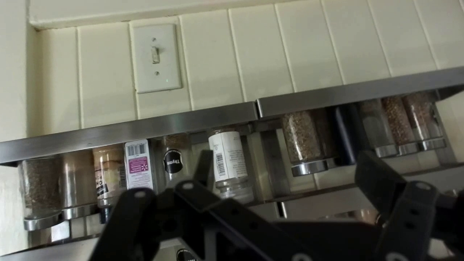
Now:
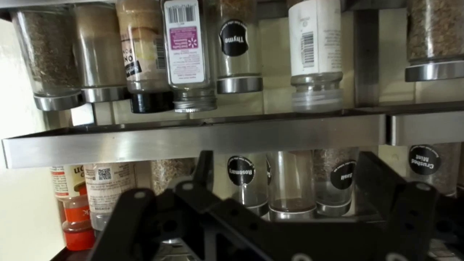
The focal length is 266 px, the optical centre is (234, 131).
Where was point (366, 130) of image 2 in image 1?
[265, 214]
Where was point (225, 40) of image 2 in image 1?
[167, 162]
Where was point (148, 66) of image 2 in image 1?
[113, 186]
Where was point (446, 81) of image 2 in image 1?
[332, 171]
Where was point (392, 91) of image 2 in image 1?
[298, 183]
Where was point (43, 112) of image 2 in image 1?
[28, 232]
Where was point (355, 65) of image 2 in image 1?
[267, 168]
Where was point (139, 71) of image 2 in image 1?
[106, 191]
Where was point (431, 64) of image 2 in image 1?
[303, 164]
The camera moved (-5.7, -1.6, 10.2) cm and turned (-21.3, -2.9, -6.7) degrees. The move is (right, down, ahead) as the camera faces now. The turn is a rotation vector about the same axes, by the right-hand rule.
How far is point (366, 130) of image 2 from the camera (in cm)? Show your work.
Same point in image 1: (265, 214)
Lens distortion: small
With the camera's turn undone = (265, 214) rotated by (21.3, 2.9, 6.7) degrees = (273, 117)
Shift in x = 273 - 366 = -93 px
Pixels from centre = 273 - 234 = 39 px
Depth = (focal length * move right - pixels from centre * move ahead) / shift = (266 * (-5.7) - 39 * 10.2) / (-93) = (-1516.2 - 397.8) / (-93) = -1914 / (-93) = 20.6 cm
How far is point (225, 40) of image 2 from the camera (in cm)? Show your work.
Same point in image 1: (167, 162)
Lens distortion: small
With the camera's turn undone = (167, 162) rotated by (21.3, 2.9, 6.7) degrees = (182, 54)
Shift in x = 182 - 225 = -43 px
Pixels from centre = 182 - 234 = -52 px
Depth = (focal length * move right - pixels from centre * move ahead) / shift = (266 * (-5.7) - (-52) * 10.2) / (-43) = (-1516.2 - (-530.4)) / (-43) = -985.8 / (-43) = 22.9 cm
